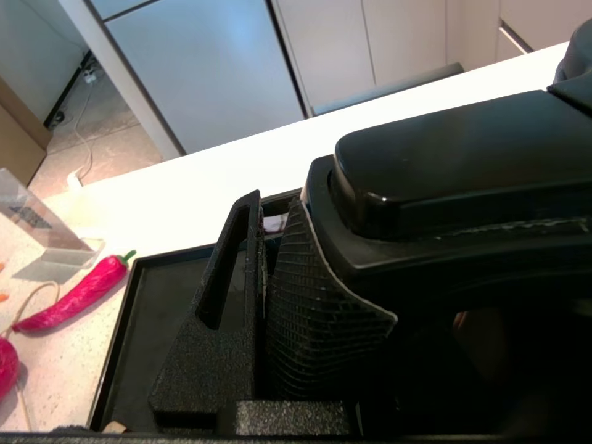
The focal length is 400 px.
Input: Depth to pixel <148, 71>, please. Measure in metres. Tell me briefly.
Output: Pixel <148, 71> sits 1.662 metres from the camera.
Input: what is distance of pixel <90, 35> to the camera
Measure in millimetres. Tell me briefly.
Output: Pixel <90, 35> appears at a camera distance of 1517 millimetres.
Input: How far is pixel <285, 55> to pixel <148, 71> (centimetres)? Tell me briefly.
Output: Measured in 3D, the distance from pixel <285, 55> to pixel <148, 71> is 59.1 centimetres.
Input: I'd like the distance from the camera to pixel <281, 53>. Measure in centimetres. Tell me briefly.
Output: The camera is separated from pixel <281, 53> by 167.1 centimetres.
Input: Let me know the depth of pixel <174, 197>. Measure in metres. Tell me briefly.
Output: Relative to the camera, pixel <174, 197> sits at a depth of 0.551 metres.
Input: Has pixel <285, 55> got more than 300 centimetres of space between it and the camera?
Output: No.
